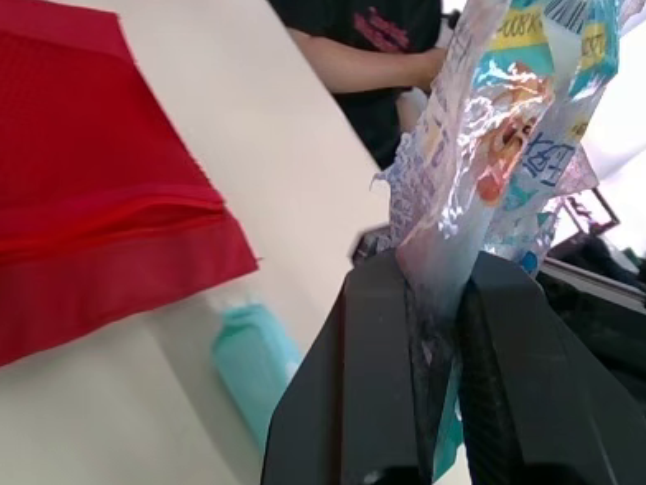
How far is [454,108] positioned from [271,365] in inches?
8.83

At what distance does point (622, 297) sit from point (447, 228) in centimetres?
8.2

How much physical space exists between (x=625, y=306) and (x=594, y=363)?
8.2cm

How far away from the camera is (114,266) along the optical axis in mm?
265

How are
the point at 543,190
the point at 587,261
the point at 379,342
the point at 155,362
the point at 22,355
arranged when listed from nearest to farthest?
the point at 379,342, the point at 543,190, the point at 587,261, the point at 22,355, the point at 155,362

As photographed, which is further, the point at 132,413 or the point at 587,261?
the point at 132,413

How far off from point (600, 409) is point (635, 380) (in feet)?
0.265

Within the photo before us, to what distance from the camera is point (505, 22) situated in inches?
3.25

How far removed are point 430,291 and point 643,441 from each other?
1.19 inches

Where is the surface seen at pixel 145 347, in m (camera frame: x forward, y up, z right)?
(0.268, -0.042, -0.071)

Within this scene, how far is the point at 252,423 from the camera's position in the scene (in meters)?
0.289

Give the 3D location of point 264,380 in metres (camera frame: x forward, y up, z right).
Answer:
(0.291, -0.060, -0.025)

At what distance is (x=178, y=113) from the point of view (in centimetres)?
39.9

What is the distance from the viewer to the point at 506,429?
6.3cm

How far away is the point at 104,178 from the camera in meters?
0.289

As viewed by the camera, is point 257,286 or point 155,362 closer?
point 155,362

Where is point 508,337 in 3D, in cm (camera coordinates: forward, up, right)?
(7.1, -1.0, 2.0)

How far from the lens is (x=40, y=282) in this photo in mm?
232

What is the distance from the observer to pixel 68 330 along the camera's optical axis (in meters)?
0.234

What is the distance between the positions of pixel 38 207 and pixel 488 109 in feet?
0.688

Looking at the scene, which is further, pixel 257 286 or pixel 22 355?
pixel 257 286

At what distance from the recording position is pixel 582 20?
8.7 centimetres

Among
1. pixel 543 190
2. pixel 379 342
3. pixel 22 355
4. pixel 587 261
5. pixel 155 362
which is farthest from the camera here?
pixel 155 362
